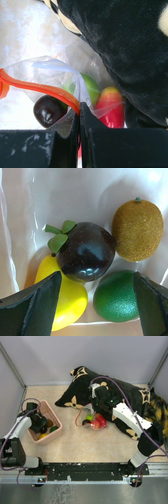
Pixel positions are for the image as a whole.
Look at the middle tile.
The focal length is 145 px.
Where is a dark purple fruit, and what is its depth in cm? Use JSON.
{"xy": [86, 252], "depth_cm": 13.6}
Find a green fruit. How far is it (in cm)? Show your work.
Pixel: (118, 295)
Edges: (112, 271), (116, 322)
Apparent size = √((116 - 112)² + (322 - 271)²) = 51 px
Physical size ≈ 6.9 cm
Distance = focal length × physical size / apparent size = 145 × 6.9 / 51 = 19.6 cm
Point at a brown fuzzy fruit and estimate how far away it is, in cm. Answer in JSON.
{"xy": [137, 230], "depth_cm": 14.7}
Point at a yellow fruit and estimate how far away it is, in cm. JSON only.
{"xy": [68, 301], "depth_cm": 16.7}
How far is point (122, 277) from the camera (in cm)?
18.9
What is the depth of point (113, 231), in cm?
16.5
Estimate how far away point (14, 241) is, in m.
0.149
